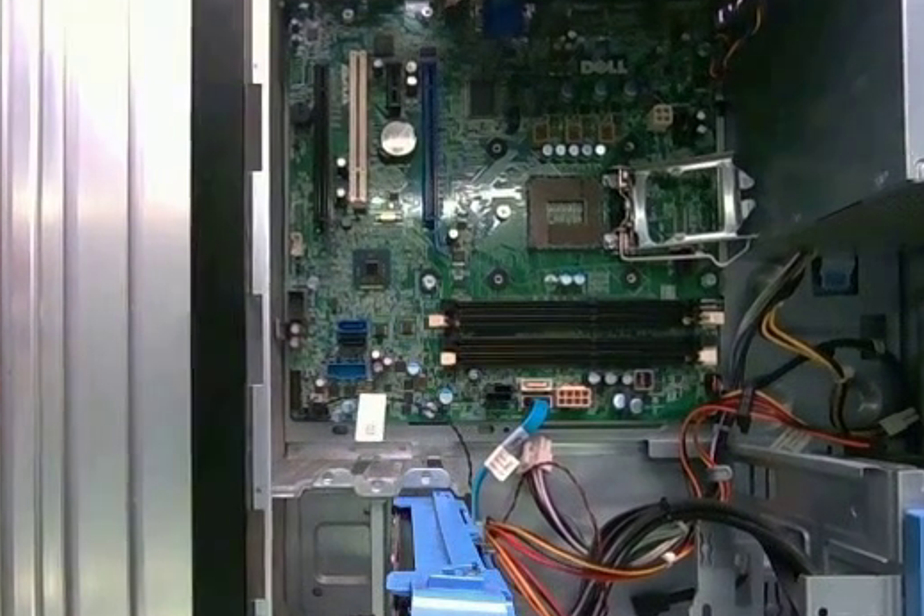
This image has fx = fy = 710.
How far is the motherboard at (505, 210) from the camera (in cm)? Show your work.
Physical size ≈ 22.7 cm
Edges: (503, 419), (508, 9)
Apparent size = √((508 − 503)² + (419 − 9)²) = 410 px
Depth = focal length × physical size / apparent size = 710 × 22.7 / 410 = 39.3 cm
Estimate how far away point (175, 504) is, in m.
0.421
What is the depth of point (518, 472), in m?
0.399
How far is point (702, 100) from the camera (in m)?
0.396
